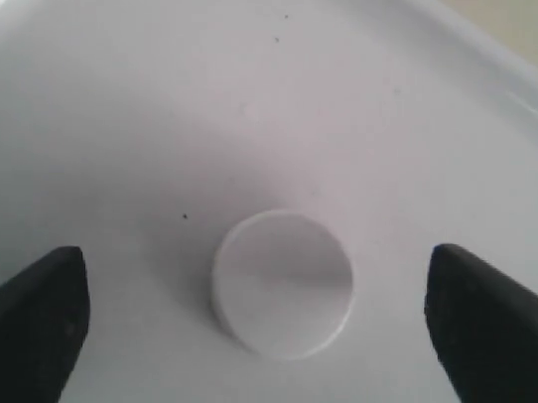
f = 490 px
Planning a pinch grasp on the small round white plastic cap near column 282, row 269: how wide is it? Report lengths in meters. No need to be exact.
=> 0.04 meters
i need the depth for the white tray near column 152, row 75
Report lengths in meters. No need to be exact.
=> 0.16 meters
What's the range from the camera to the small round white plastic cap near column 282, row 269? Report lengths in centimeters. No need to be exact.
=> 14 centimeters
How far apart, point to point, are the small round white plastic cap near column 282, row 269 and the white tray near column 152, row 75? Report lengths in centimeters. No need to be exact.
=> 7 centimeters
